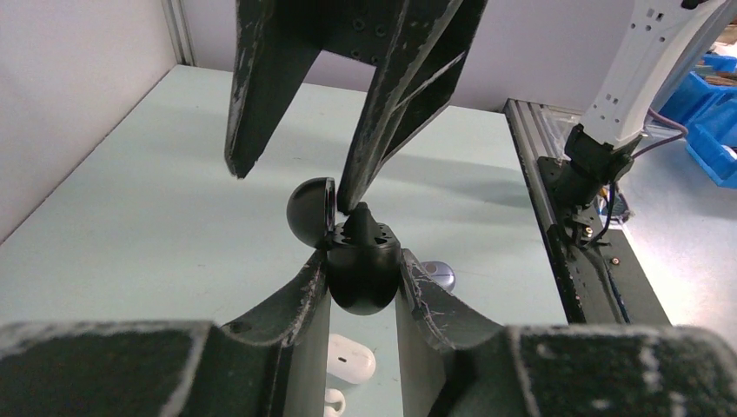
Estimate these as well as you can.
**The surface at <68, 285> further away than the surface at <702, 46>? (Y/N)**
N

**Depth reading at the surface at <680, 314> in cm? Use a full sentence.**
From the look of it, the surface at <680, 314> is 50 centimetres from the camera.

**What's the camera's distance to the surface at <550, 112> in cm? Use a full sentence.**
The range from the camera to the surface at <550, 112> is 83 centimetres.

**Checking: how far is the surface at <416, 178> from my camera right now in cm? Use a full sentence.**
From the look of it, the surface at <416, 178> is 63 centimetres from the camera.

**Does the surface at <424, 342> appear deeper in the image than the surface at <279, 55>? (Y/N)**
N

